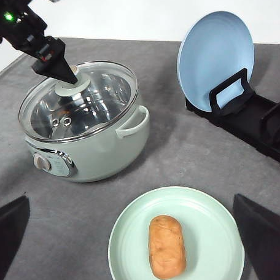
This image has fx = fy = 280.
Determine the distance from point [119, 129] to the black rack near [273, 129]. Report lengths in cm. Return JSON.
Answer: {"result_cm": 29.7}
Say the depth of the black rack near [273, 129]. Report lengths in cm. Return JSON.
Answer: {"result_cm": 54.0}
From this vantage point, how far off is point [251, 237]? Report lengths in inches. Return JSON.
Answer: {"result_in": 4.0}
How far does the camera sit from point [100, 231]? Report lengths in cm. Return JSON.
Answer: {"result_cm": 48.5}
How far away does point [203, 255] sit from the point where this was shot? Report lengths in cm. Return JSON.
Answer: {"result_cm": 41.9}
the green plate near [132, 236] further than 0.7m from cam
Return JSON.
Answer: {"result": false}
